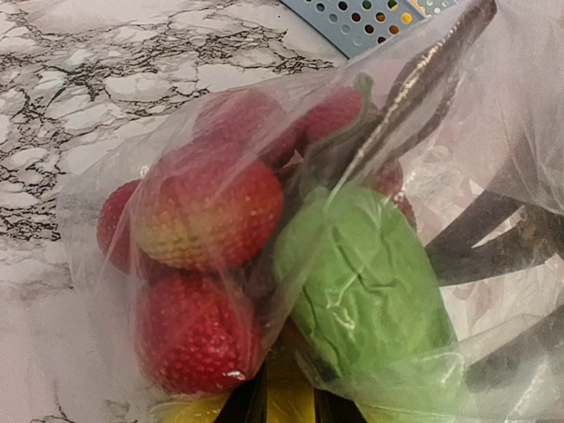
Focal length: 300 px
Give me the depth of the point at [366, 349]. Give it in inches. 3 in, roughly.
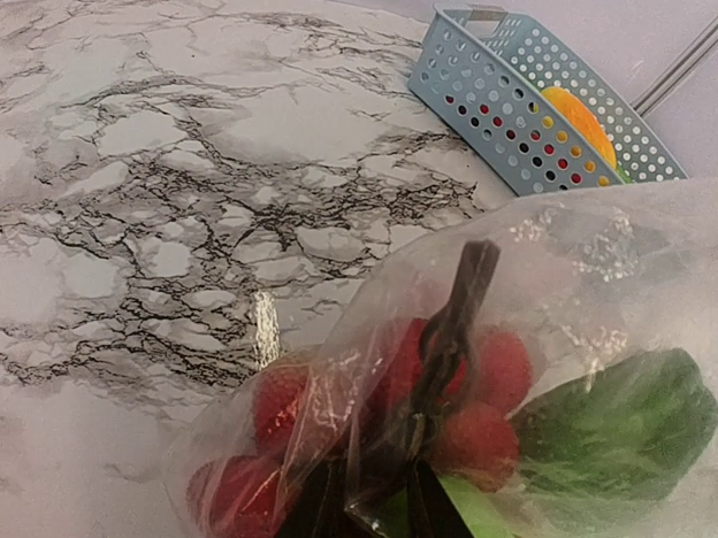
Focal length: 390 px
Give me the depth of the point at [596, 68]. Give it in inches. 22 in, roughly.
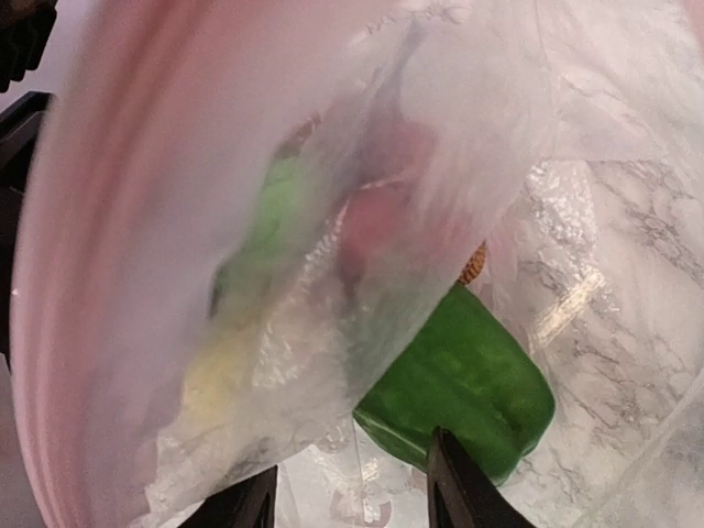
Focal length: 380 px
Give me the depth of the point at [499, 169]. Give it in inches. 8 in, roughly.
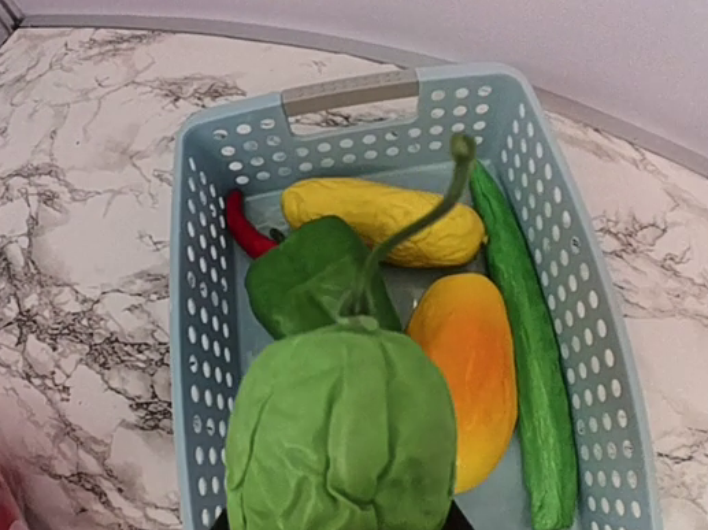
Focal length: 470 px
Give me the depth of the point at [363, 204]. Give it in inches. 10 in, roughly.
